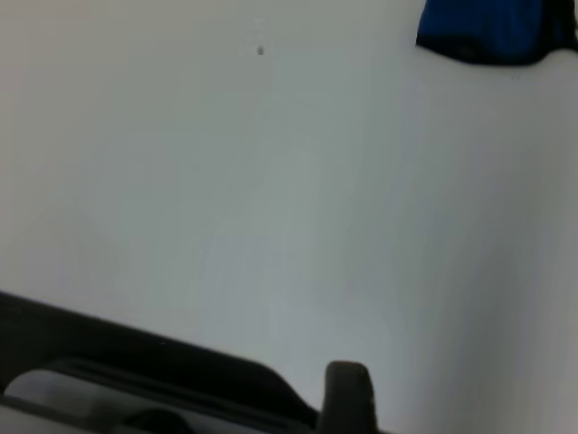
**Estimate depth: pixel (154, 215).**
0.546 meters

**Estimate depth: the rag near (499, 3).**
0.515 meters

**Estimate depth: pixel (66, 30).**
0.552 meters

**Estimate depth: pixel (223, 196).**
0.541 meters

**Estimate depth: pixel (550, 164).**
0.519 meters

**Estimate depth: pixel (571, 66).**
0.518 meters

